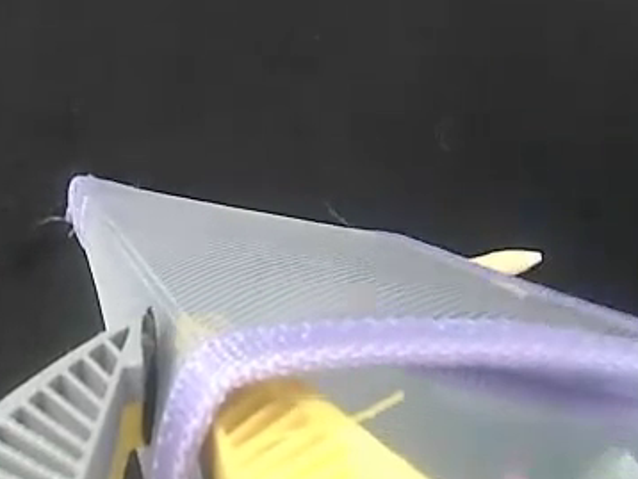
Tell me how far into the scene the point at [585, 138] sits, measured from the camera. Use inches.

14.2 inches

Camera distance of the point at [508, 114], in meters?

0.359 meters

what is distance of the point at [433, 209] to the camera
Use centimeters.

34.5 centimeters

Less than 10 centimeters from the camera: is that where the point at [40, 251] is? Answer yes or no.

no

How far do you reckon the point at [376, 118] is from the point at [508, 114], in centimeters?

5.8 centimeters

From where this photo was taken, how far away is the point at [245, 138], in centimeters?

34.2 centimeters

